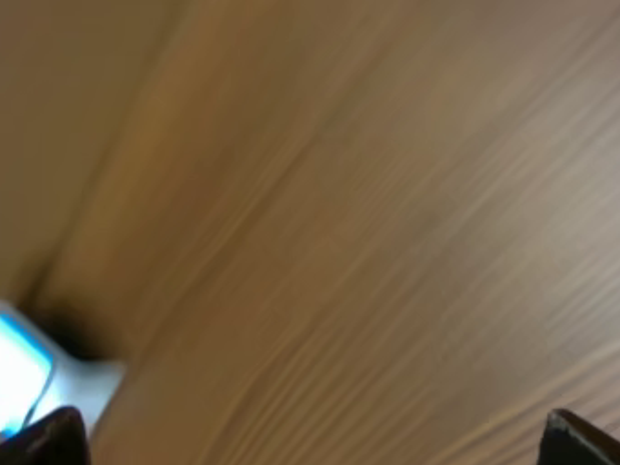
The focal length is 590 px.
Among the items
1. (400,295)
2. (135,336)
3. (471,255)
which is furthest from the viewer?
(135,336)

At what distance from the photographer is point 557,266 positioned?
301mm

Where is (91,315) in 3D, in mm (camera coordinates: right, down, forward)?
(-212, 80, 573)

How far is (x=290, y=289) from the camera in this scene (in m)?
0.414

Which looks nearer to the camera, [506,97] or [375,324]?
[506,97]

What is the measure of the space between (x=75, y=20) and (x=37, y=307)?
0.339 m

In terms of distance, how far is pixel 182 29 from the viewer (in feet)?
1.497

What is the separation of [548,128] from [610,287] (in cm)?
8.5

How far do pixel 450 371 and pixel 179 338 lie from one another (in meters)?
0.242

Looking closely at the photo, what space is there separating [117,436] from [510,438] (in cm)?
39.0

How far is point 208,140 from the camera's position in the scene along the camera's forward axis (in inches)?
17.70

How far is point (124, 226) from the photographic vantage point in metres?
0.526

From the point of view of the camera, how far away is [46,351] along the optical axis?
1.797 ft

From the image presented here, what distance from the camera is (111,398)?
1.851 feet

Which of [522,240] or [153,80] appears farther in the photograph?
[153,80]

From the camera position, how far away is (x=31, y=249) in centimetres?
59.1

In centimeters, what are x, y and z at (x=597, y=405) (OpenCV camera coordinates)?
(14.4, 8.7, 29.5)

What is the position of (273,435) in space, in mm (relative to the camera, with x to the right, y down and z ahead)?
(-27, 149, 436)

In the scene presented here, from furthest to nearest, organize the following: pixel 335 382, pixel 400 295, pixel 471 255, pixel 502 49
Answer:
pixel 335 382, pixel 400 295, pixel 471 255, pixel 502 49

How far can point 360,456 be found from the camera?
38.9cm

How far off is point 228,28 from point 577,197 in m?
0.269

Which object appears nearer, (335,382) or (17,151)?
(335,382)

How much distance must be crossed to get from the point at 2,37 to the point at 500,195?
34.9cm
